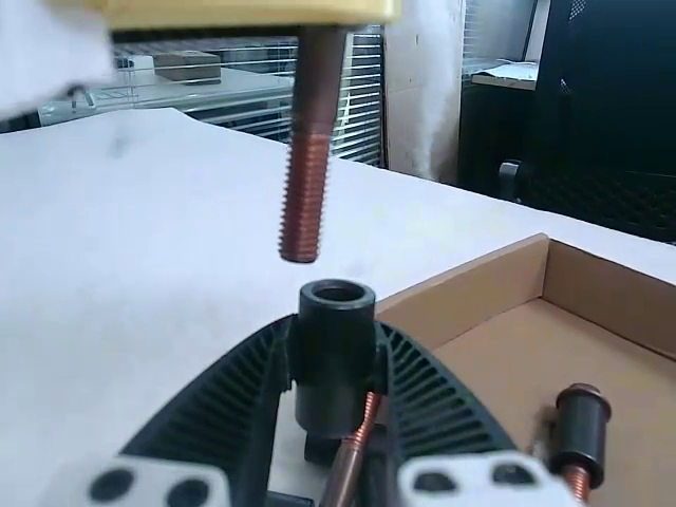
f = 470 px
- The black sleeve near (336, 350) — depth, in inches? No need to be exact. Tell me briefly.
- Relative to the camera, the black sleeve near (336, 350) sits at a depth of 5 inches.
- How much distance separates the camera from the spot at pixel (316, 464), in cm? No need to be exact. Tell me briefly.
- The spot at pixel (316, 464) appears at a camera distance of 18 centimetres.
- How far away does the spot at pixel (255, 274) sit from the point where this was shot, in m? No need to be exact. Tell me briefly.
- The distance between the lens and the spot at pixel (255, 274) is 0.30 metres.
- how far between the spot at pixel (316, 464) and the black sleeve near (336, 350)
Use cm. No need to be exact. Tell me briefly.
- Straight-line distance, the spot at pixel (316, 464) to the black sleeve near (336, 350): 8 centimetres.
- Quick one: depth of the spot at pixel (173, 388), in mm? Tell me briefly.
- The camera is separated from the spot at pixel (173, 388) by 215 millimetres.
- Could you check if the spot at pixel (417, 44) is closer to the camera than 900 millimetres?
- no
